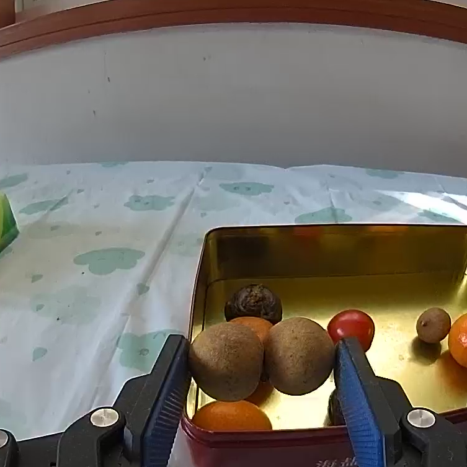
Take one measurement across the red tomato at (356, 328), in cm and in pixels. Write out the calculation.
Actual size ≈ 3.0 cm
Edges: (329, 322), (374, 333)
Apparent size = √((374 − 329)² + (333 − 322)²) = 46 px
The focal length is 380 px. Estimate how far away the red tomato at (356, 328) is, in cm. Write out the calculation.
Distance = focal length × actual size / apparent size = 380 × 3.0 / 46 = 24.8 cm
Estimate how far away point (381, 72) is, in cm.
58.1
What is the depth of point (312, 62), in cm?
58.7
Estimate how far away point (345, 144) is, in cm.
65.0
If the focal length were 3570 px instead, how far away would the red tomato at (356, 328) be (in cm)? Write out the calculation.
Distance = focal length × actual size / apparent size = 3570 × 3.0 / 46 = 232.8 cm
